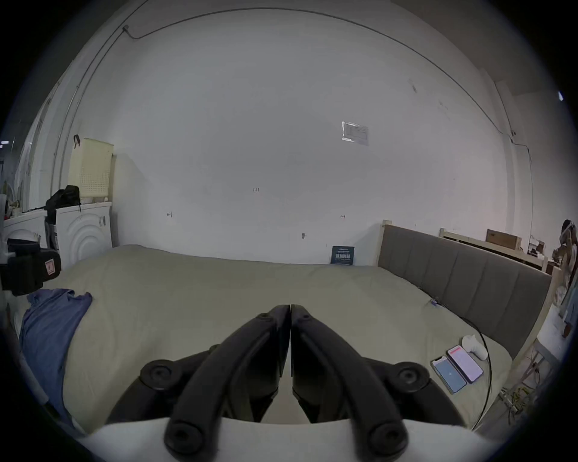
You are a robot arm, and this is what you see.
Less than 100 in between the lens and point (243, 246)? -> yes
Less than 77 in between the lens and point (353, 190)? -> yes
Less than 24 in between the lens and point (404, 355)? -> yes
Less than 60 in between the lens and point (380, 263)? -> yes
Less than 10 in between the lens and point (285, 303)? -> no
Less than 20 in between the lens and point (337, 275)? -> no
